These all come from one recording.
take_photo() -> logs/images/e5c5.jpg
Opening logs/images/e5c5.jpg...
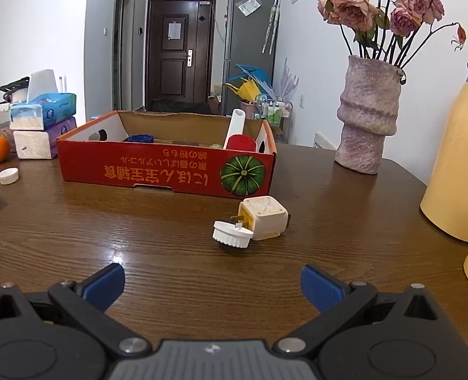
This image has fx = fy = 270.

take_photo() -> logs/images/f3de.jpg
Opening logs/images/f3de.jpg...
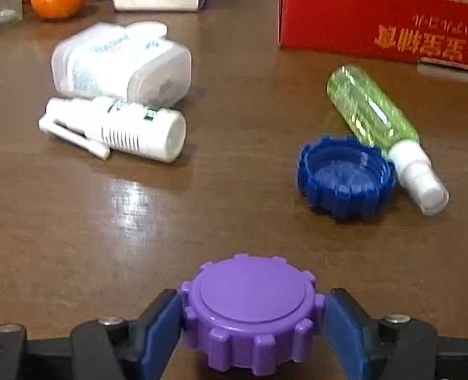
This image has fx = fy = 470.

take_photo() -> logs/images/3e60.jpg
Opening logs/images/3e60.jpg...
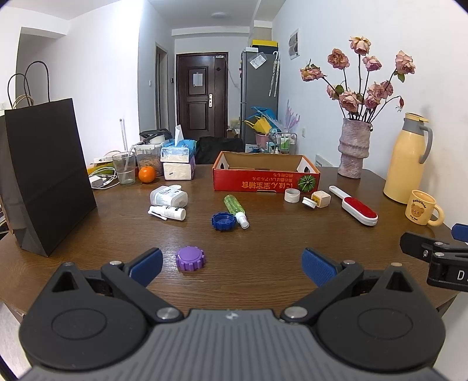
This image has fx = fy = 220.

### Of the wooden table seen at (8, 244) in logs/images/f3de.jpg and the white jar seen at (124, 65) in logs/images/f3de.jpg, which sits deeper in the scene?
white jar

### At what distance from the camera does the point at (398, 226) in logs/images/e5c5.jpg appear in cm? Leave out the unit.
34.9

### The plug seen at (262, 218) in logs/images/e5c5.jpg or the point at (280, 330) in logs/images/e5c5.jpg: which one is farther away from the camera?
plug seen at (262, 218) in logs/images/e5c5.jpg

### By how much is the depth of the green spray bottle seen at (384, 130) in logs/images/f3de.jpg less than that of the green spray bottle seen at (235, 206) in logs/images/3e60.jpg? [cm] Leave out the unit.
25.6

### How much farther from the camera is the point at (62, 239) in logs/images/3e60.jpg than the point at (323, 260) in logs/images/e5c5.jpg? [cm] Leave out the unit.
12.8

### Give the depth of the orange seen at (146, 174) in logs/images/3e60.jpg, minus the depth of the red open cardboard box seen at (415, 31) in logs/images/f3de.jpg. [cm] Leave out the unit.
33.4

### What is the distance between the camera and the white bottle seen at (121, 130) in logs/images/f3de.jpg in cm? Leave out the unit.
26.9

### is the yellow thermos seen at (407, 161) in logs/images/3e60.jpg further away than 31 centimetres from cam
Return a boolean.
True

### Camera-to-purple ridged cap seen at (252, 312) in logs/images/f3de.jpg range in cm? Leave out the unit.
14.4

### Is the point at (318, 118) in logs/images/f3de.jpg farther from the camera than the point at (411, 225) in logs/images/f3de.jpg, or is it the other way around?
point at (318, 118) in logs/images/f3de.jpg

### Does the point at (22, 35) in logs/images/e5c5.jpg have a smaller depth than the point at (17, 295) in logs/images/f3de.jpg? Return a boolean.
False

